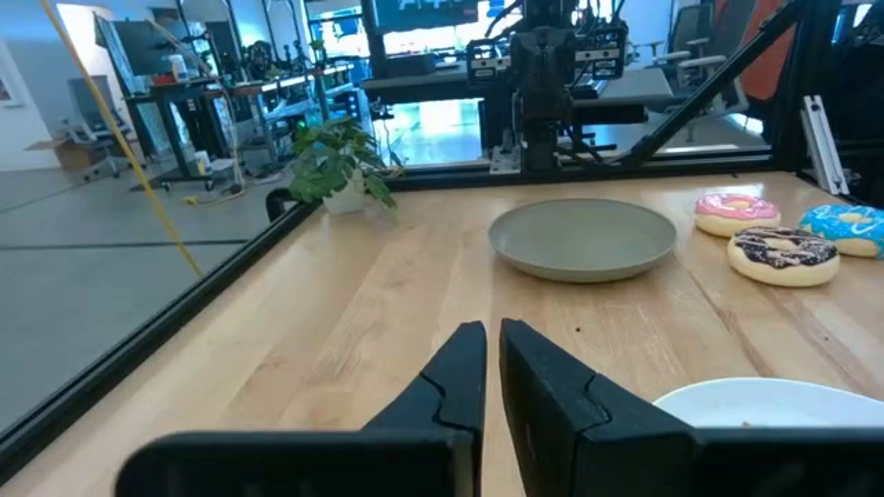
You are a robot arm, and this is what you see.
Question: How far do the arm's fingertips sit from the tiny brown donut at <781, 256>?
Answer: Estimated at 0.398 meters.

Question: vertical distance from gripper axis to the white plate at <763, 402> (end-effector frame)?
Answer: Jog 0.114 meters down.

Question: Relative to the hand, does the white plate at <763, 402> fall on the left or right?
Answer: right

Question: Measured only along the gripper's pointing direction, how far away from the fingertips is the white plate at <763, 402>?
Answer: Estimated 0.117 meters.

